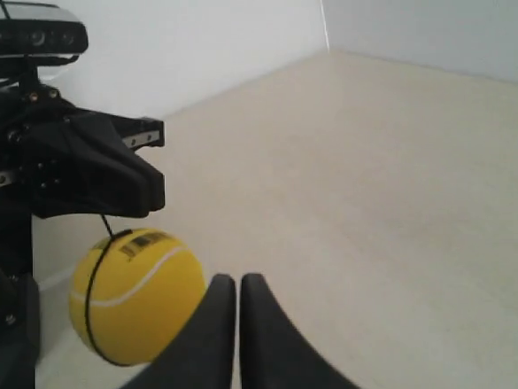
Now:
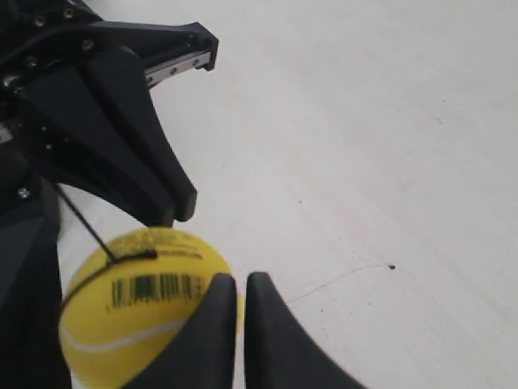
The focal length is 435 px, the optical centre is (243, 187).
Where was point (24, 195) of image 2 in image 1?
[11, 321]
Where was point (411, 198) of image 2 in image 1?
[339, 319]
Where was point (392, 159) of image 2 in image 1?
[325, 286]
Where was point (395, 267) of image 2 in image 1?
hidden
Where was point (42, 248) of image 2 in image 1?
[21, 373]
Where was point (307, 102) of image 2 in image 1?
[260, 239]
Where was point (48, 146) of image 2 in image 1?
moved
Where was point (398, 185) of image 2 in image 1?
[329, 308]
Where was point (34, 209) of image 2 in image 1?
[17, 337]
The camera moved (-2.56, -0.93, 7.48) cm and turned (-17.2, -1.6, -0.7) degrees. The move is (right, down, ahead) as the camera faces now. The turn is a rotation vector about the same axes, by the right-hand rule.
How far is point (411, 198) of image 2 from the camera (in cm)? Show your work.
Match in image 1: (339, 319)
Lens distortion: small
Corrected for the turn = (339, 319) rotated by (17.2, 1.6, 0.7) degrees = (347, 186)
Disparity in x = 347 - 411 = -64 px
Pixels from centre = 347 - 243 = 104 px
Depth = (focal length * move right - pixels from centre * move ahead) / disparity = (435 * (-2.56) - 104 * 7.48) / (-64) = (-1113.6 - 777.92) / (-64) = -1891.52 / (-64) = 29.6 cm
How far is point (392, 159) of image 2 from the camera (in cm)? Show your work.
Match in image 1: (325, 286)
Lens distortion: small
Corrected for the turn = (325, 286) rotated by (17.2, 1.6, 0.7) degrees = (335, 155)
Disparity in x = 335 - 392 = -57 px
Pixels from centre = 335 - 243 = 92 px
Depth = (focal length * move right - pixels from centre * move ahead) / disparity = (435 * (-2.56) - 92 * 7.48) / (-57) = (-1113.6 - 688.16) / (-57) = -1801.76 / (-57) = 31.6 cm
